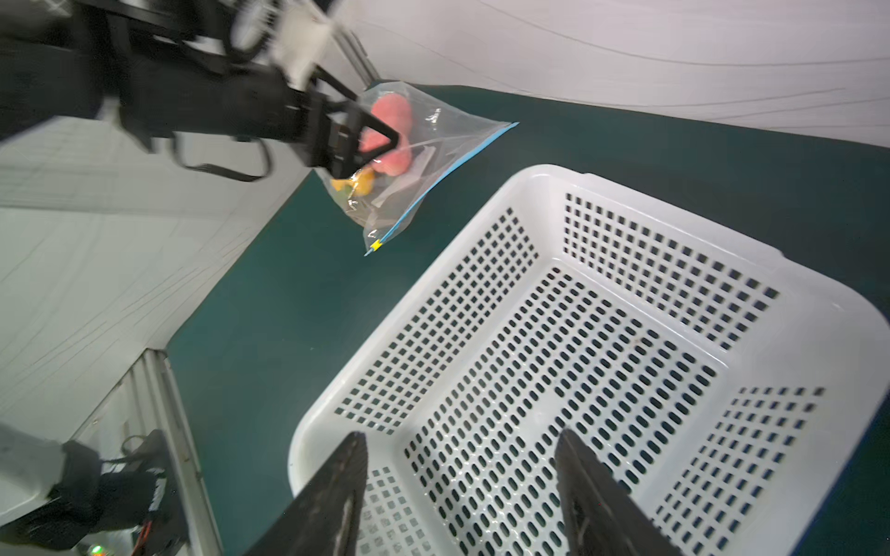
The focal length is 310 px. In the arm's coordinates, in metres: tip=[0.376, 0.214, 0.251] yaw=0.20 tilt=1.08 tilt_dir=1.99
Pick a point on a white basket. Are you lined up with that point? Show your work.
White basket: at (598, 313)
Where the gripper would land, going straight down: (550, 478)
Offset right in the image ≈ 0.070 m
Offset up in the image ≈ 0.136 m
Image right, in the arm's axes = (cos(yaw), sin(yaw)) = (cos(0.20), sin(0.20)) = (0.980, 0.199)
Image up, in the arm's axes = (-sin(yaw), cos(yaw)) = (-0.199, 0.980)
Move = offset right × image right + offset up × image up = 0.070 × (0.980, 0.199) + 0.136 × (-0.199, 0.980) = (0.042, 0.147) m
Goal = tip + move = (0.376, 0.214) + (0.042, 0.147) = (0.418, 0.361) m
Length of the move = √(0.042² + 0.147²) = 0.153 m
Lined up (within 0.02 m)? 0.153 ≥ 0.02, so no
